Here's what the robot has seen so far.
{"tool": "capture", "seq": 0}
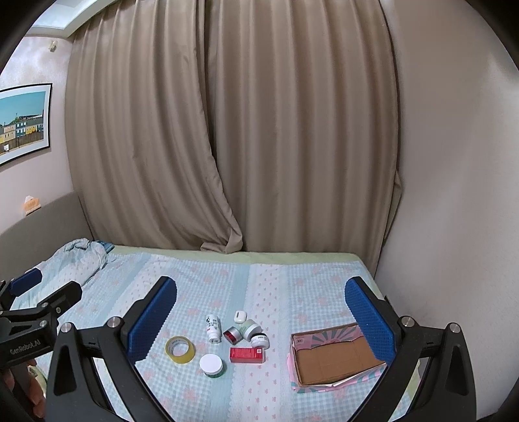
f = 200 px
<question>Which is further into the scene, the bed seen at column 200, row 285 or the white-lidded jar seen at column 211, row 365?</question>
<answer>bed</answer>
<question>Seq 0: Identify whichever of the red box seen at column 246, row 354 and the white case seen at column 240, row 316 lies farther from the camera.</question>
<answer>white case</answer>
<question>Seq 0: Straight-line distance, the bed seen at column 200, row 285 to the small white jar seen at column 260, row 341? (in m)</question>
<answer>0.400</answer>
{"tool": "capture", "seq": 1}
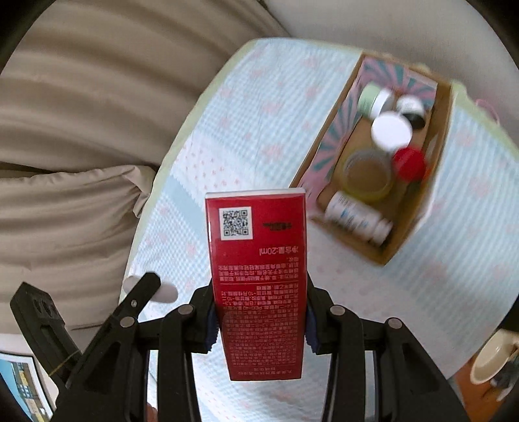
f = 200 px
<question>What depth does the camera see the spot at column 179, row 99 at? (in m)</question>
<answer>0.627</answer>
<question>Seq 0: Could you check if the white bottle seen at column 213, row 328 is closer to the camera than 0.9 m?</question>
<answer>Yes.</answer>
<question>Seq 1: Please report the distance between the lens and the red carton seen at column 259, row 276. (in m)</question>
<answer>0.084</answer>
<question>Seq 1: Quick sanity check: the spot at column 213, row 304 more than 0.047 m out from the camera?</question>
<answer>Yes.</answer>
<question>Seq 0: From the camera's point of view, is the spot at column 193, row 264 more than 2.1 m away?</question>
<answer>No.</answer>
